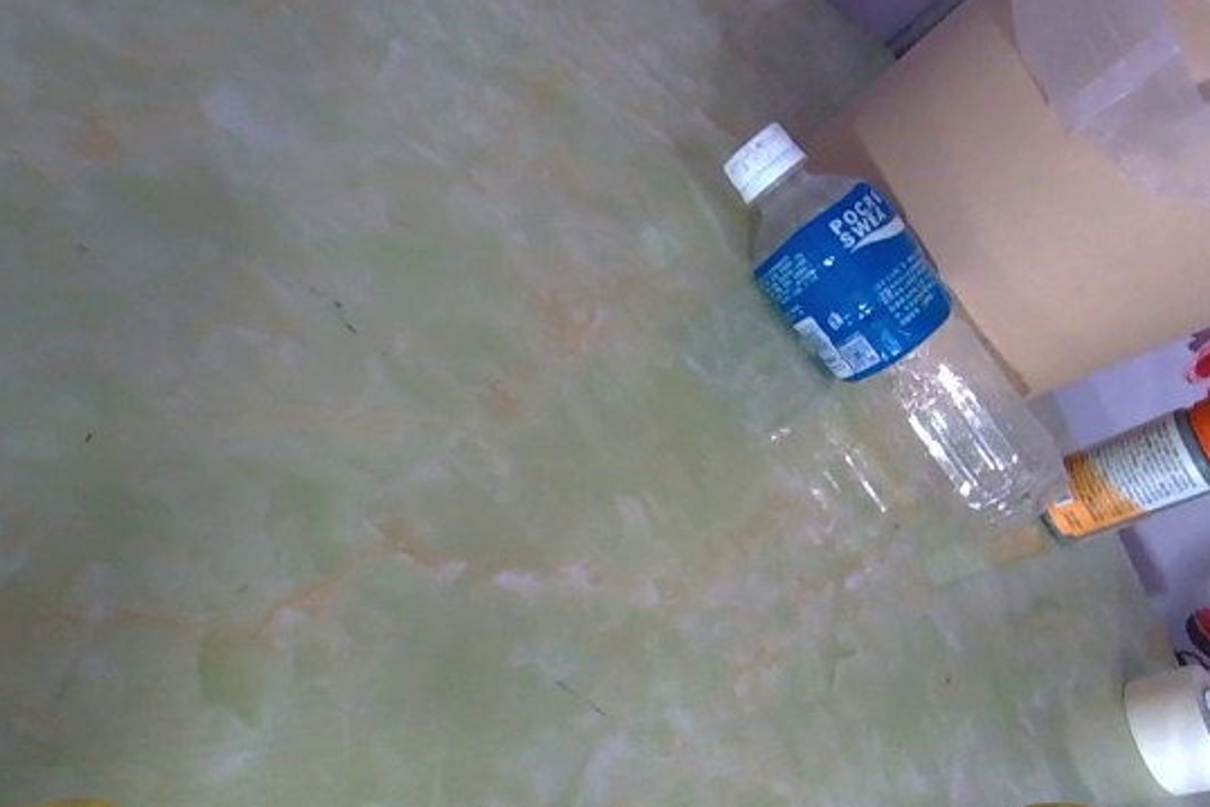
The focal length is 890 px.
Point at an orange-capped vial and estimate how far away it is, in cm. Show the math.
Location: (1161, 470)
Edge pixels: (1135, 426), (1164, 509)
Size in pixels = √((1164 − 1135)² + (509 − 426)²) = 88 px
Real size ≈ 4.9 cm
Distance from the camera = focal length × real size ÷ size in pixels = 890 × 4.9 ÷ 88 = 49.6 cm
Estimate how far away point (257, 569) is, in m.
0.193
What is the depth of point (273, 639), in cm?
18.9
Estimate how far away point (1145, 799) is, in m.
0.470
